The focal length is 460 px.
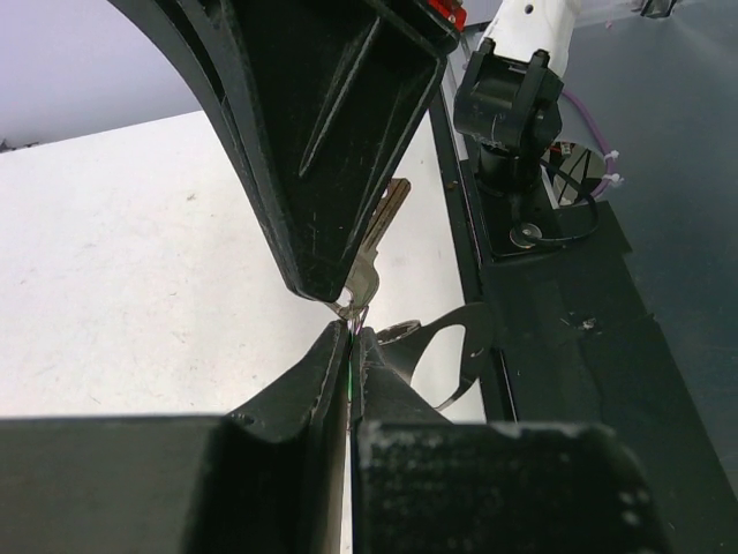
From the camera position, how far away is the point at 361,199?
136 mm

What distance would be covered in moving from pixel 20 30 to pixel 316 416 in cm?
81.5

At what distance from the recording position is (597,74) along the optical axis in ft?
1.842

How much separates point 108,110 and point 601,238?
0.749 meters

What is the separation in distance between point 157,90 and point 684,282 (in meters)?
0.747

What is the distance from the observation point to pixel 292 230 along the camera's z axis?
0.415 ft

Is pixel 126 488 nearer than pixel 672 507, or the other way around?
pixel 126 488

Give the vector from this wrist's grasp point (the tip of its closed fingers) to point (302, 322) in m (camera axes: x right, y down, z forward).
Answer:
(-0.059, 0.023, 0.305)

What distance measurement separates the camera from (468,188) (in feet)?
1.646

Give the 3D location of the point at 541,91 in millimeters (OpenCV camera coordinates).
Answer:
(139, -152, 359)

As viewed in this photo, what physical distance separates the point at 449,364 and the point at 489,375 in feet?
0.118

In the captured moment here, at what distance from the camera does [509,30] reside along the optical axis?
0.356 meters

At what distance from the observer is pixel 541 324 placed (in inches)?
15.99

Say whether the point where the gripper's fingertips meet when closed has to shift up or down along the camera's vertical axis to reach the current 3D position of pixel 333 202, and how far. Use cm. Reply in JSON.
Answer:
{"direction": "up", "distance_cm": 4.0}

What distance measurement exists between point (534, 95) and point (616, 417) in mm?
261

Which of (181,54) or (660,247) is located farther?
(660,247)

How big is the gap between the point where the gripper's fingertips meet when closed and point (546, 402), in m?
0.281

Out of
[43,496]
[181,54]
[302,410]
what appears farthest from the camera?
[181,54]

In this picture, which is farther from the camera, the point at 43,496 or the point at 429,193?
the point at 429,193

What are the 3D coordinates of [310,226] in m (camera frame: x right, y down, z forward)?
(-0.016, -0.016, 0.129)

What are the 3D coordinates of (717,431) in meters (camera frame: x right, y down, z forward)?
(0.264, 0.112, 0.336)

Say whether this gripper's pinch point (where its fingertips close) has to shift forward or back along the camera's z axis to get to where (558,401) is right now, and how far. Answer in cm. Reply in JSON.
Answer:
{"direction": "forward", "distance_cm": 21.9}

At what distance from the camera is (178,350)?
0.467 m

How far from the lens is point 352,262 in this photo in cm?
13.7

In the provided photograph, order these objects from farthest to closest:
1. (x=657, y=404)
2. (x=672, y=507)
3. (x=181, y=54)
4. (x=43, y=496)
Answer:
1. (x=657, y=404)
2. (x=672, y=507)
3. (x=181, y=54)
4. (x=43, y=496)

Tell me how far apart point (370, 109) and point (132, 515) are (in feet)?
0.409

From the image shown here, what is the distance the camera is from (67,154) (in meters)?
0.695
